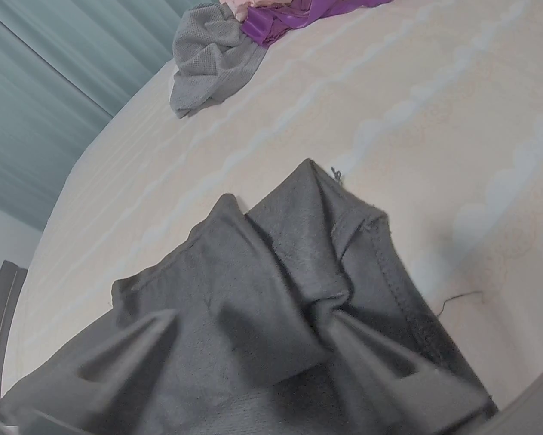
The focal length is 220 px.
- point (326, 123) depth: 155 millimeters
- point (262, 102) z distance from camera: 212 millimeters
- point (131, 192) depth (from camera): 274 millimeters
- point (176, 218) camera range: 190 millimeters
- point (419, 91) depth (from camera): 126 millimeters
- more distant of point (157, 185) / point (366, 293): point (157, 185)
